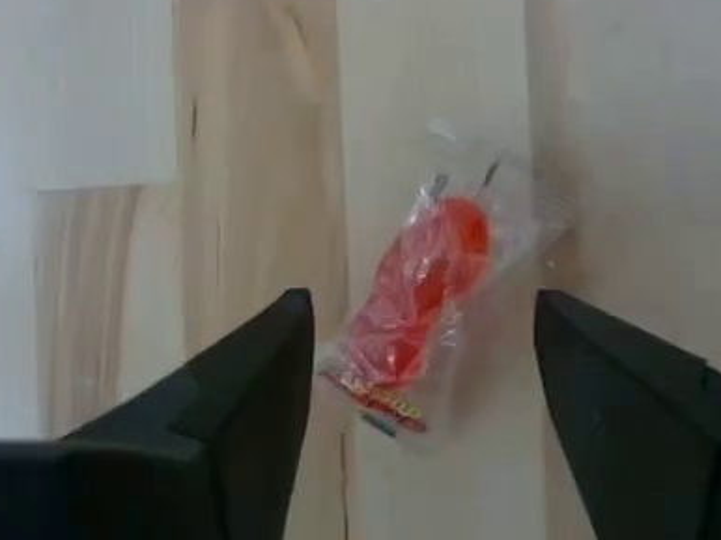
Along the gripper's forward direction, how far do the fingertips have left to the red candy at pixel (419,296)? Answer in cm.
2.5 centimeters
